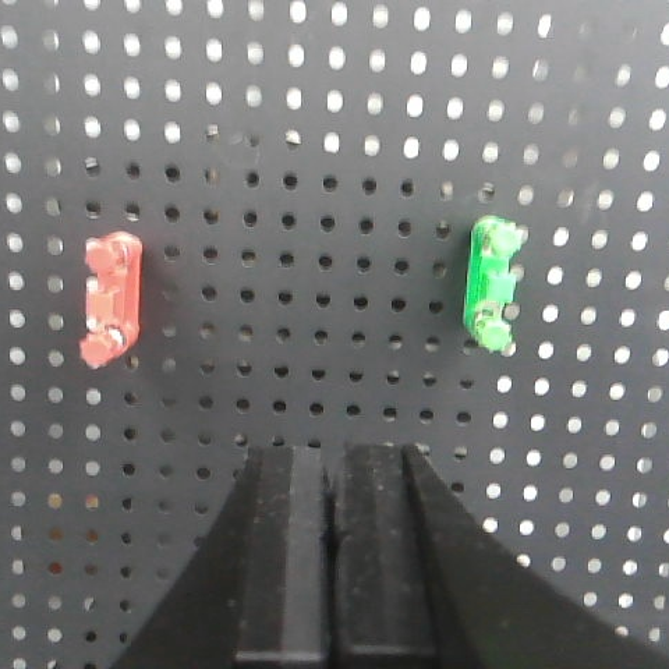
Need the red switch at column 113, row 254's length. roughly 5.2 cm
Estimate the camera's range to the red switch at column 113, row 254. roughly 26.2 cm
